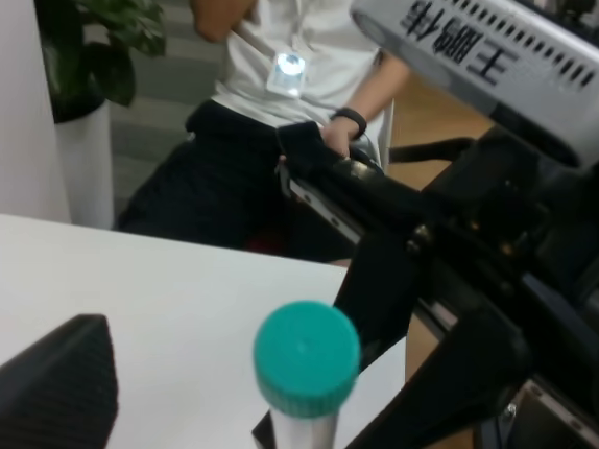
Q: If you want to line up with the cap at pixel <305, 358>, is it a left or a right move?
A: Left, that's it.
